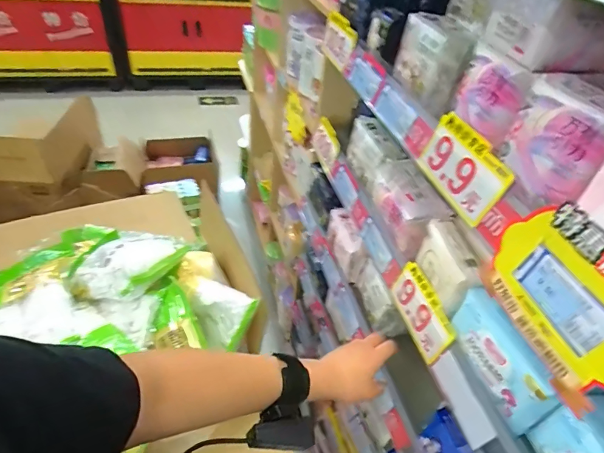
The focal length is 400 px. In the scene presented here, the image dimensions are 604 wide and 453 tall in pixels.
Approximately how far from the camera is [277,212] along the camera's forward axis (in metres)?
1.509

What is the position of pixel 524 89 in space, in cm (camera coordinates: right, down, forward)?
(19.4, -12.0, 35.3)

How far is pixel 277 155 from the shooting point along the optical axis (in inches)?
53.30

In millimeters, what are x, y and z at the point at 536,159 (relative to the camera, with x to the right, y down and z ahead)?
(196, -56, 338)

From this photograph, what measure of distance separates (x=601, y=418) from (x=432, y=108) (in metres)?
0.351

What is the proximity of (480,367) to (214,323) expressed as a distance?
560 millimetres

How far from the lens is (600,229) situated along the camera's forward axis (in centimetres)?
27.4

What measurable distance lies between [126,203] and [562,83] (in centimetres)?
128.9

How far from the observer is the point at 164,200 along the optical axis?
140.8cm

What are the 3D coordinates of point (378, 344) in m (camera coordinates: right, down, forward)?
(0.105, 0.162, 0.558)

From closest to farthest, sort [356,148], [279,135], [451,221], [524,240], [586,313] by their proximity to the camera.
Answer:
1. [586,313]
2. [524,240]
3. [451,221]
4. [356,148]
5. [279,135]

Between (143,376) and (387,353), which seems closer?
(143,376)

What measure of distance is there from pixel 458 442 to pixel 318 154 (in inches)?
24.07

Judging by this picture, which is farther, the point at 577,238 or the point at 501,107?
the point at 501,107

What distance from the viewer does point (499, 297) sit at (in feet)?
1.176

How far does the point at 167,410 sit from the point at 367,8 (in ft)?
1.963

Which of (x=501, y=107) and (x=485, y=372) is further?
(x=485, y=372)

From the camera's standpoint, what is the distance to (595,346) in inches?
10.96

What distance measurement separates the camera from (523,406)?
15.38 inches

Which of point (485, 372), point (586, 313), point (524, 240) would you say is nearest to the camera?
point (586, 313)

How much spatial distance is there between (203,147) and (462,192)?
188.4 cm

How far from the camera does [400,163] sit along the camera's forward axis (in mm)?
598

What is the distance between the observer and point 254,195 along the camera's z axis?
6.597 feet
